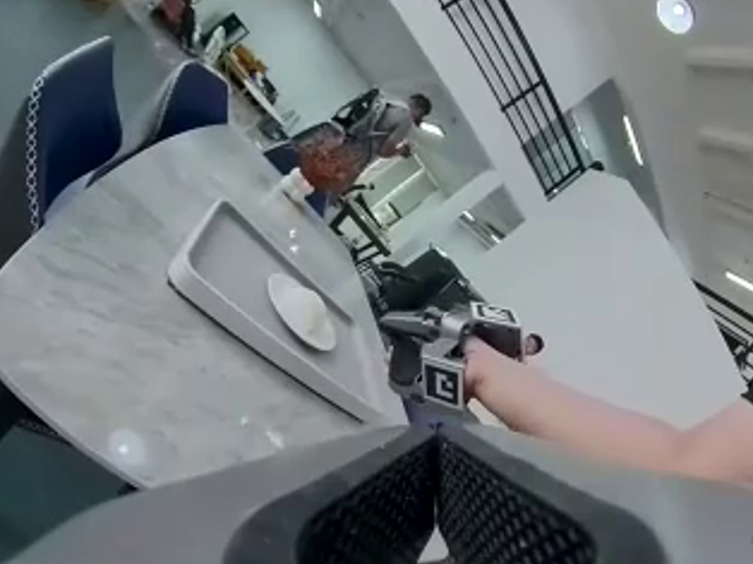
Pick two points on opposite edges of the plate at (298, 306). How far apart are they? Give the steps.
Actual span ≈ 15.8 cm
Edge pixels: (269, 277), (335, 343)
Apparent span = √((335 - 269)² + (343 - 277)²) = 93 px
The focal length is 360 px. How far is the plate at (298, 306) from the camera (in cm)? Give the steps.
Depth = focal length · actual span / apparent span = 360 · 15.8 / 93 = 61.2 cm
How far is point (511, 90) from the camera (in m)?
4.517
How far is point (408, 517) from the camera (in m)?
0.089
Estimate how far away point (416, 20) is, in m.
3.926
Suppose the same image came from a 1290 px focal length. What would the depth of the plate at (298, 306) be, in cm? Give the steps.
Depth = focal length · actual span / apparent span = 1290 · 15.8 / 93 = 219.2 cm
